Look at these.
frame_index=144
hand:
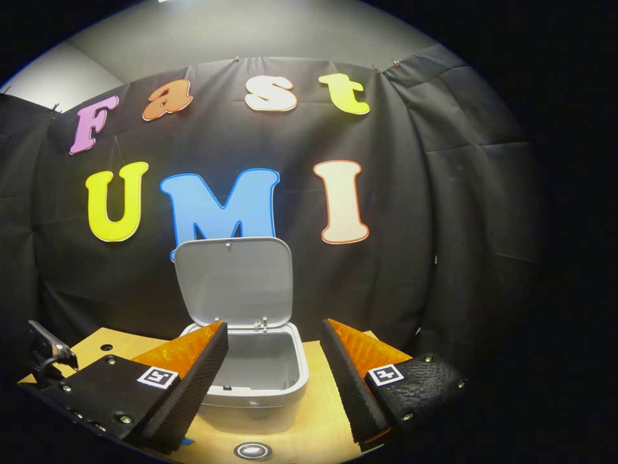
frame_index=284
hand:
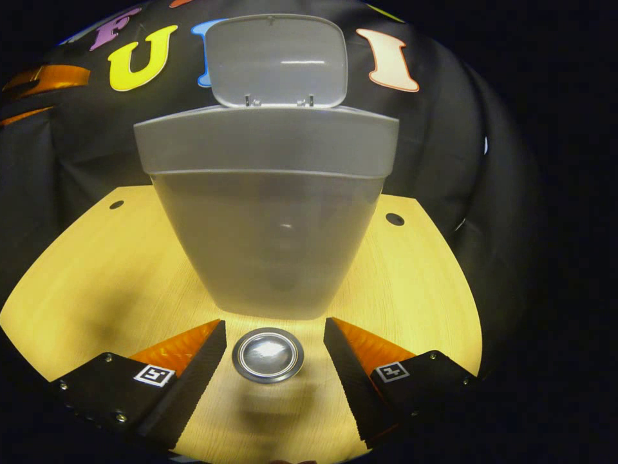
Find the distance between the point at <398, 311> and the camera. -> 297mm
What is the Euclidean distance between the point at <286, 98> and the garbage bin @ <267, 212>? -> 222mm
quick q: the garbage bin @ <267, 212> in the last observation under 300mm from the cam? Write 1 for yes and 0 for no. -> 1
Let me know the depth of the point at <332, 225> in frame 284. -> 149mm
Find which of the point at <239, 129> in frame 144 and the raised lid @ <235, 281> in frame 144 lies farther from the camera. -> the point at <239, 129> in frame 144
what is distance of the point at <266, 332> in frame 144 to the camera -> 342mm
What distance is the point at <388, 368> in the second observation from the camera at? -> 69mm
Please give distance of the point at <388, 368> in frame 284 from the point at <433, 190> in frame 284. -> 749mm
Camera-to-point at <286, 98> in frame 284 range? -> 234mm
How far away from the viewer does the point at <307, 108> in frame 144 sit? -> 617mm
